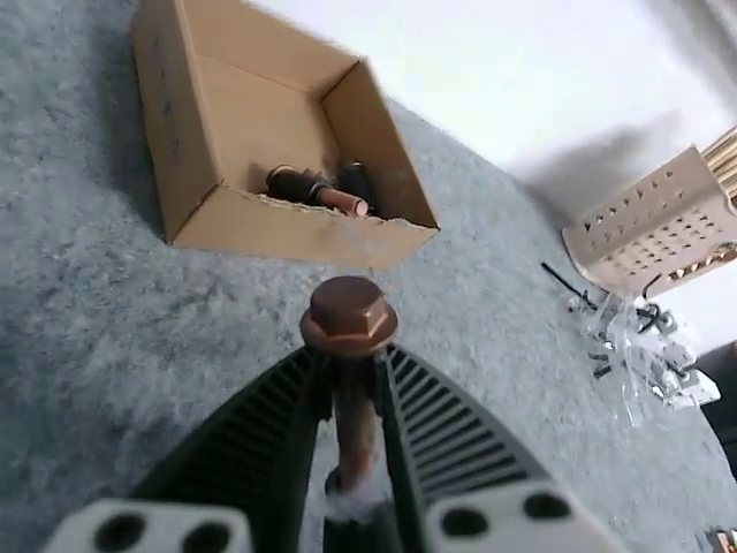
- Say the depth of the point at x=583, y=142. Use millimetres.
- 581mm.
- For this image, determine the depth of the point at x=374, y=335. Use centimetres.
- 11.3cm.
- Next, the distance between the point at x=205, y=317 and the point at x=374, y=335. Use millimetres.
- 139mm.
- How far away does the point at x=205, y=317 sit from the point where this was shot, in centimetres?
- 23.1cm.
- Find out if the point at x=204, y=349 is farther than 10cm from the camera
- Yes.
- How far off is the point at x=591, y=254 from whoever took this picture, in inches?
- 22.5in.
